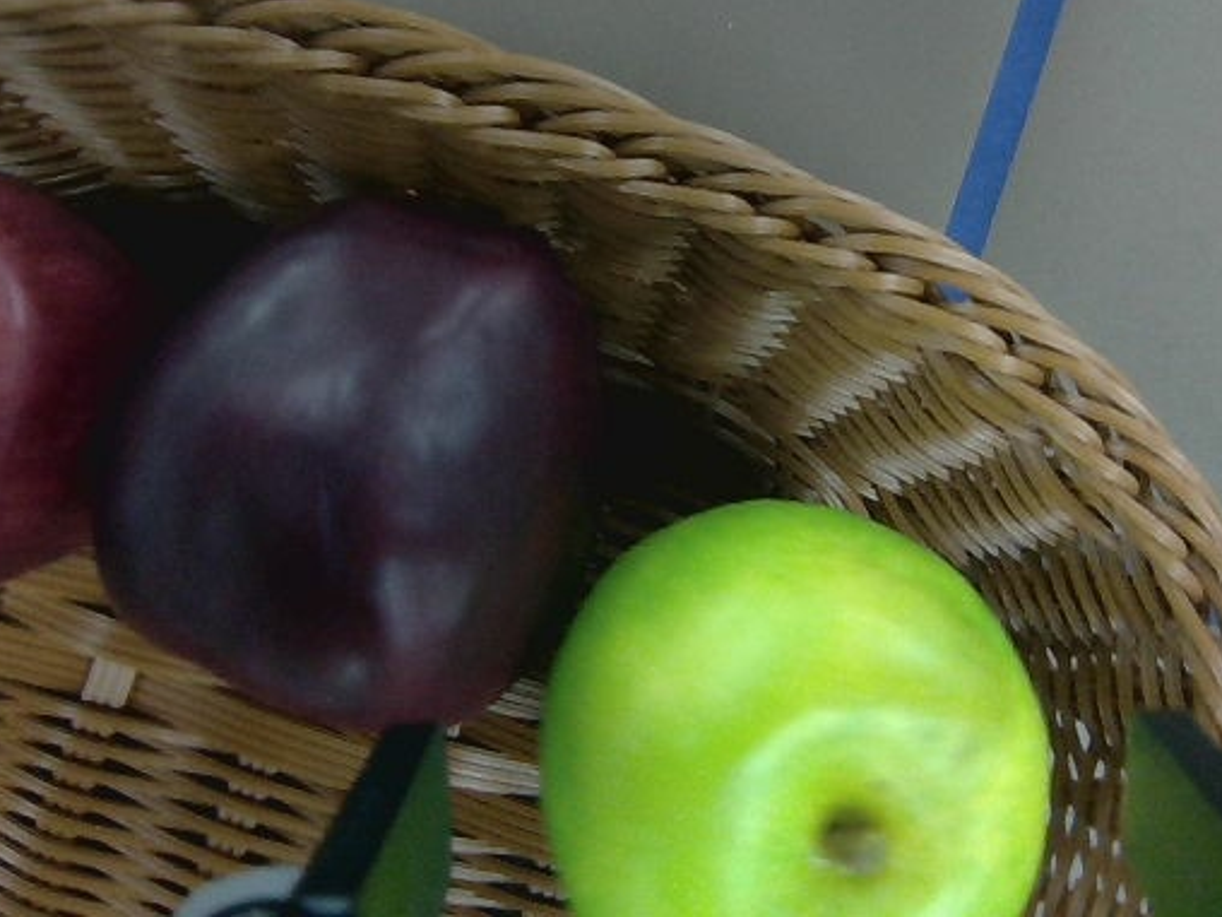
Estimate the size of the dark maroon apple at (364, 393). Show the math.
Real size ≈ 8.0 cm
Edge pixels: (292, 710), (408, 203)
Size in pixels = √((408 − 292)² + (710 − 203)²) = 520 px
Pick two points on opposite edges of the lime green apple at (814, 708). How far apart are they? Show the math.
Real size ≈ 8.1 cm
Edge pixels: (544, 708), (1040, 708)
Size in pixels = 1040 − 544 = 496 px
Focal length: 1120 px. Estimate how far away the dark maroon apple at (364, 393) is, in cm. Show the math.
Depth = focal length × real size / size in pixels = 1120 × 8.0 / 520 = 17.2 cm
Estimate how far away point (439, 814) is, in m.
0.142
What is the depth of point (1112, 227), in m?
0.261
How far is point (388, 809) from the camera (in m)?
0.123
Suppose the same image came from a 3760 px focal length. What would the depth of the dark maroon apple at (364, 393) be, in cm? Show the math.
Depth = focal length × real size / size in pixels = 3760 × 8.0 / 520 = 57.8 cm
